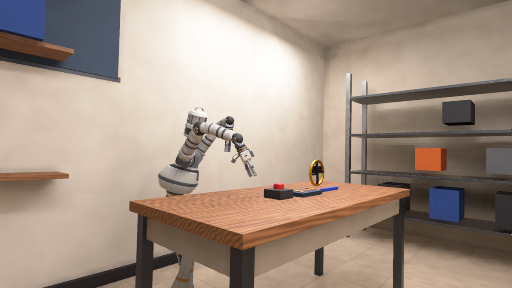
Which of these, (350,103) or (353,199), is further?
(350,103)

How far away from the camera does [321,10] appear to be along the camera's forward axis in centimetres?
375.3

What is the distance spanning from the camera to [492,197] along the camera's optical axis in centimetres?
344.7

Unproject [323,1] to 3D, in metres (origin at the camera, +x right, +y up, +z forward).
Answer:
(0.823, 1.736, 3.530)

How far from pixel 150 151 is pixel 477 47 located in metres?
4.041

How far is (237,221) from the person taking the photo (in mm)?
1061

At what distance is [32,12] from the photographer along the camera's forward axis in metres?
1.775

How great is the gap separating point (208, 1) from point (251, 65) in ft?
2.916

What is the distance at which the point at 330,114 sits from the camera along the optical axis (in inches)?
194.01

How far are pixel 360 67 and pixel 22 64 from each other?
4.233 metres

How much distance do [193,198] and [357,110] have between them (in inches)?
146.41

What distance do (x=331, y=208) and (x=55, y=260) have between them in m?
2.067

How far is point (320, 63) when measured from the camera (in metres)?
4.945

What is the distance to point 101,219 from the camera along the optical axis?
2.370 meters

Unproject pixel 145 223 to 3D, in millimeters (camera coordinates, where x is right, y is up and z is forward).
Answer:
(-536, -385, 1405)

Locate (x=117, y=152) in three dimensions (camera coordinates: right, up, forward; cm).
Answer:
(-117.8, -7.2, 246.5)

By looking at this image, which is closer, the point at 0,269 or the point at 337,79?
the point at 0,269

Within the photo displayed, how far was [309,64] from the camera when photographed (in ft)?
15.386

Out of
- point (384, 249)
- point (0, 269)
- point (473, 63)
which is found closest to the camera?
point (0, 269)

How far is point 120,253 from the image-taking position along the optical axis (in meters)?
2.481

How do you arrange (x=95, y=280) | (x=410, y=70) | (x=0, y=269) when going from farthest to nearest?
(x=410, y=70) > (x=95, y=280) > (x=0, y=269)

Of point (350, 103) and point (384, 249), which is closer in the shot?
point (384, 249)

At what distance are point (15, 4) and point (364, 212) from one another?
240.1cm
